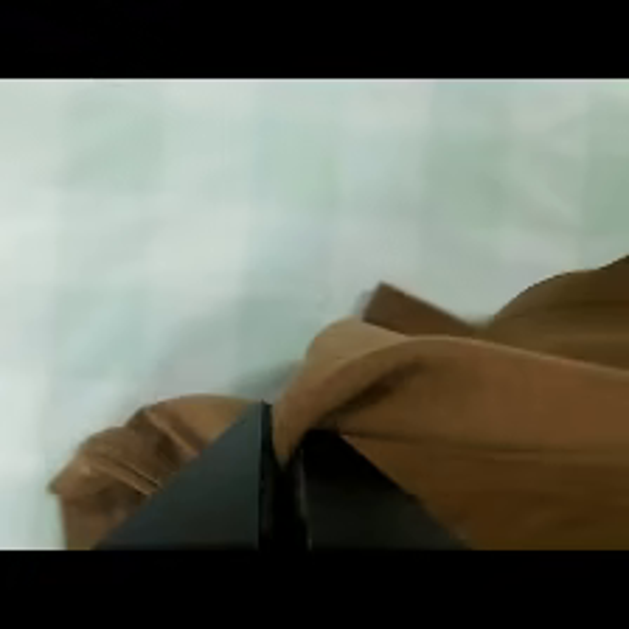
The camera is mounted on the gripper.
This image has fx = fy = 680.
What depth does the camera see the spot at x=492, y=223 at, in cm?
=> 30.8
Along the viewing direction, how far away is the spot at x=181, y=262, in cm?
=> 29.1
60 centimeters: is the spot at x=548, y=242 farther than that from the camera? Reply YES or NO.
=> NO
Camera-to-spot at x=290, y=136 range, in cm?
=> 29.4
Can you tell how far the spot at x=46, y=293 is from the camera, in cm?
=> 28.3
